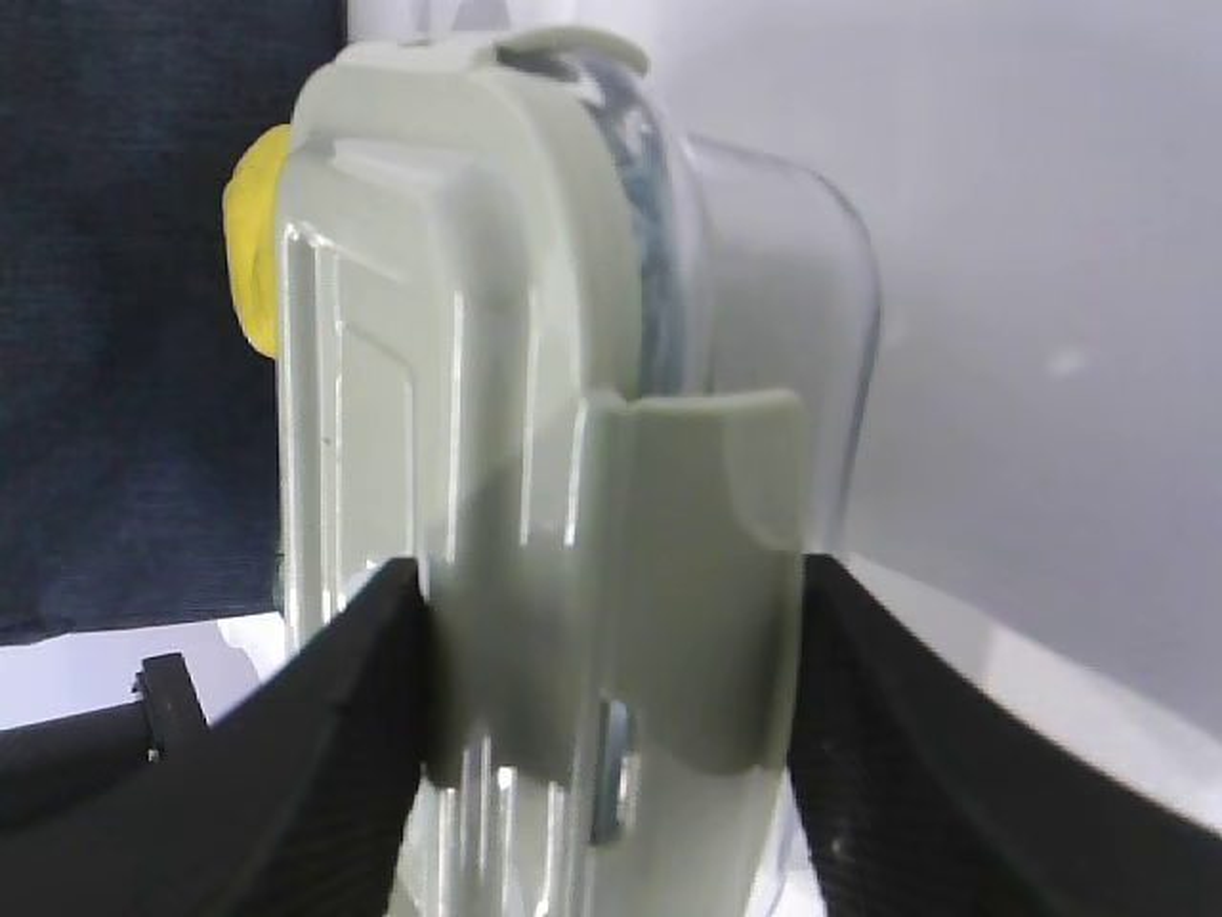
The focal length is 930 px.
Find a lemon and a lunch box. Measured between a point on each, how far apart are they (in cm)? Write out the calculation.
Lemon: at (254, 237), depth ≈ 25.2 cm
Lunch box: at (556, 383), depth ≈ 9.1 cm
Gap in the image plane ≈ 10.1 cm
Depth gap = 25.2 - 9.1 = 16.1 cm
Distance = √(gap in the image plane² + depth gap²) = √(10.1² + 16.1²) = 19.0 cm
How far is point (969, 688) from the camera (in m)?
0.086
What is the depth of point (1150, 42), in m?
0.097
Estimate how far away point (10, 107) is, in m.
0.249
